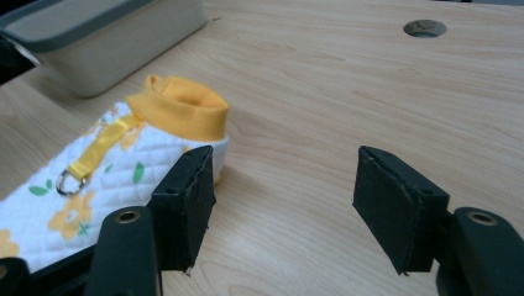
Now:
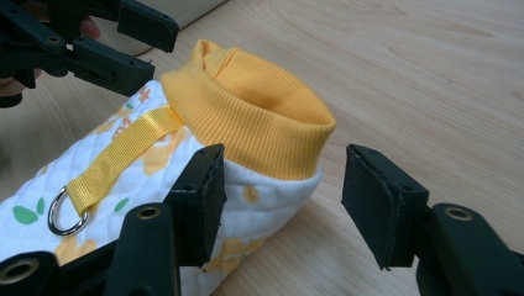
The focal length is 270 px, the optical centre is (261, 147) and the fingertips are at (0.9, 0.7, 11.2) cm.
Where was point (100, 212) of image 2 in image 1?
[94, 177]
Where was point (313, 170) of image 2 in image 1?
[222, 135]
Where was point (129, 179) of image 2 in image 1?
[111, 155]
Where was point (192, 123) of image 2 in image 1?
[149, 119]
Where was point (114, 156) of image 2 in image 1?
[99, 145]
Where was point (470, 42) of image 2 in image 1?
[332, 65]
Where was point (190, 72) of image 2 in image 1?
[145, 93]
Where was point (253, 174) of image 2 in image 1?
[187, 141]
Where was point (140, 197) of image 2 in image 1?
[120, 162]
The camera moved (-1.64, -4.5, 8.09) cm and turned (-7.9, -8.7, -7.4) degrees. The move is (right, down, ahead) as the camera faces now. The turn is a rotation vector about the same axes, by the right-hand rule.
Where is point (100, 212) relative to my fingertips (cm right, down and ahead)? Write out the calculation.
Match in image 1: (94, 177)
Lens distortion: small
Without the rotation = (94, 177) rotated by (7.9, 8.7, 7.4) degrees = (146, 121)
Disparity in y = 121 - 212 = -91 px
Pixels from centre = 121 - 147 = -26 px
Depth = (focal length × move down - pixels from centre × move ahead) / disparity = (270 × (-4.5) - (-26) × 8.09) / (-91) = (-1215 - (-210.34)) / (-91) = -1004.66 / (-91) = 11.0 cm
Right of the camera = (x - centre x) × depth / focal length = (100 - 261) × 11.0 / 270 = -6.6 cm
Down from the camera = (y - centre y) × depth / focal length = (212 - 147) × 11.0 / 270 = 2.6 cm
Offset = (right, down, depth) - fingertips = (-6.6, 2.6, 11.0) - (0.9, 0.7, 11.2) = (-7.5, 1.9, -0.2) cm
Between the fingers? no
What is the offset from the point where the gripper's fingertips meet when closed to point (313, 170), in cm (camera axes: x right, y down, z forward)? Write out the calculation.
Match in image 1: (222, 135)
Lens distortion: small
Without the rotation = (222, 135) rotated by (7.9, 8.7, 7.4) degrees = (267, 95)
Disparity in y = 95 - 170 = -75 px
Pixels from centre = 95 - 147 = -52 px
Depth = (focal length × move down - pixels from centre × move ahead) / disparity = (270 × (-4.5) - (-52) × 8.09) / (-75) = (-1215 - (-420.68)) / (-75) = -794.32 / (-75) = 10.6 cm
Right of the camera = (x - centre x) × depth / focal length = (313 - 261) × 10.6 / 270 = 2.0 cm
Down from the camera = (y - centre y) × depth / focal length = (170 - 147) × 10.6 / 270 = 0.9 cm
Offset = (right, down, depth) - fingertips = (2.0, 0.9, 10.6) - (0.9, 0.7, 11.2) = (1.1, 0.2, -0.6) cm
Between the fingers? yes
